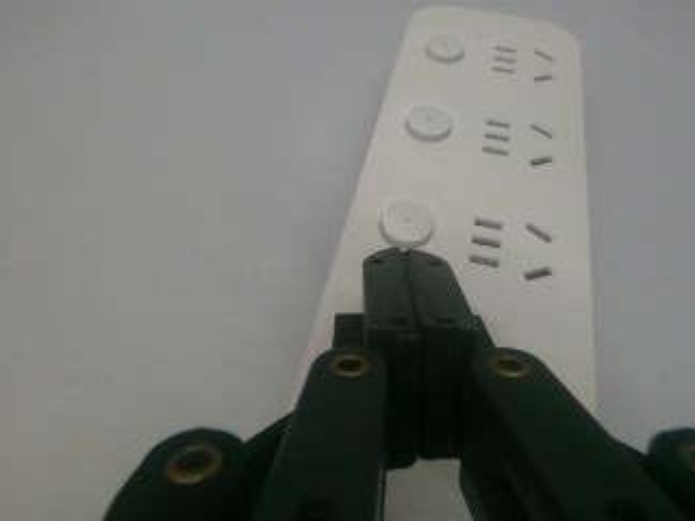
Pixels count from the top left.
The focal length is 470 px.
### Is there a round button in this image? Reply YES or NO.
YES

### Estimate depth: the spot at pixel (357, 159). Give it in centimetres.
19.4 cm from the camera.

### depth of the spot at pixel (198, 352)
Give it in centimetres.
I'd estimate 14.5 cm.

